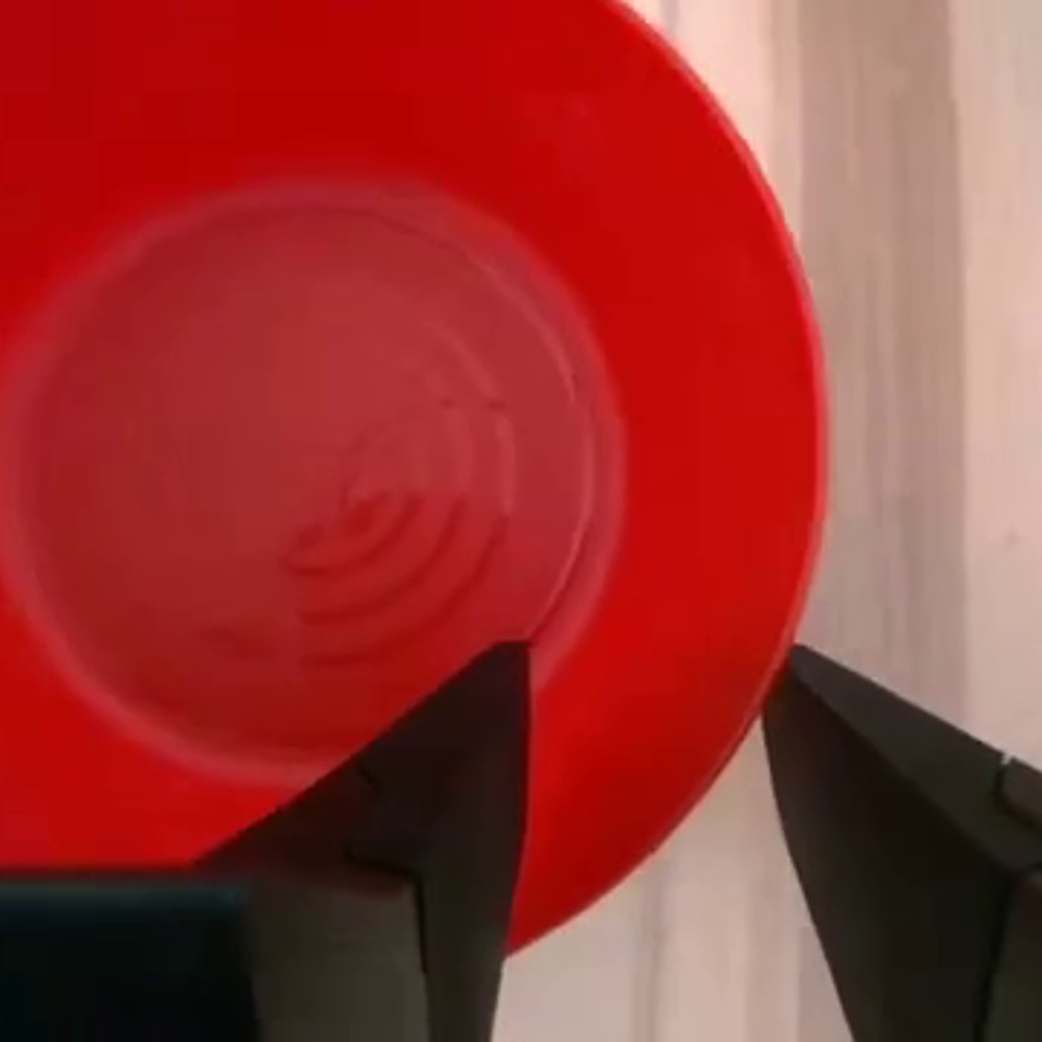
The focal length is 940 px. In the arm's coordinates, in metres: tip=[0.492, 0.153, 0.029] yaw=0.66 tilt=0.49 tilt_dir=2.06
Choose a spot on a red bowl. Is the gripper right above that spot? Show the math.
Red bowl: pixel (227, 342)
Spot straight below the gripper: (653, 693)
Offset right in the picture ≈ -0.055 m
Offset up in the picture ≈ 0.048 m
Picture right, in the arm's axes = (cos(yaw), sin(yaw)) = (cos(0.66), sin(0.66)) = (0.790, 0.613)
Picture up, in the arm's axes = (-sin(yaw), cos(yaw)) = (-0.613, 0.790)
Move = offset right × picture right + offset up × picture up = -0.055 × (0.790, 0.613) + 0.048 × (-0.613, 0.790) = (-0.073, 0.004) m
Goal = tip + move = (0.492, 0.153) + (-0.073, 0.004) = (0.419, 0.157) m
Length of the move = √((-0.073)² + 0.004²) = 0.073 m
Lined up (within 0.02 m)? 0.073 ≥ 0.02, so no
